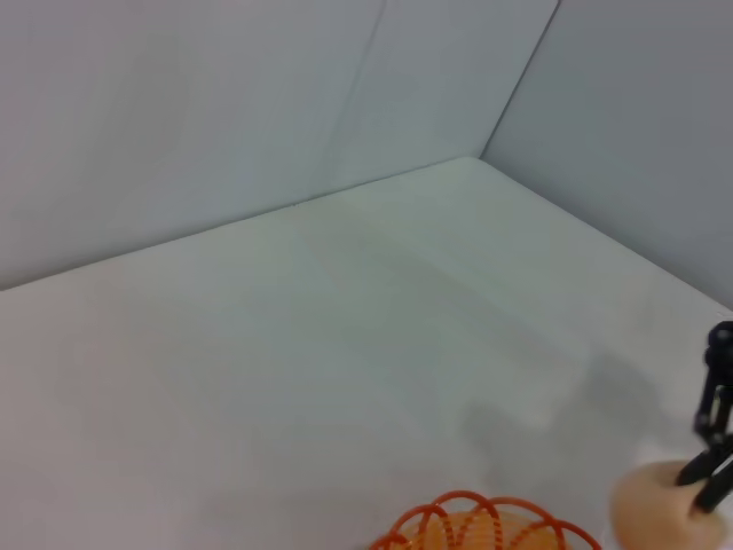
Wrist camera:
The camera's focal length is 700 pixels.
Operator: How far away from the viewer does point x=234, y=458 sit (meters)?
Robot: I'd estimate 0.375 m.
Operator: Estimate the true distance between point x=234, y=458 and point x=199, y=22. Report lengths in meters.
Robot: Roughly 0.248 m in a straight line.
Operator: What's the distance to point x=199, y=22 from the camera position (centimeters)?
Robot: Roughly 40.6 cm from the viewpoint.
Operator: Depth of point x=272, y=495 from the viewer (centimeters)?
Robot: Estimated at 36.5 cm.
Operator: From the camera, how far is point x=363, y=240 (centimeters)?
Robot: 61.9 cm or so.
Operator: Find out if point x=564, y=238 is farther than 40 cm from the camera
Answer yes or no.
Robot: yes
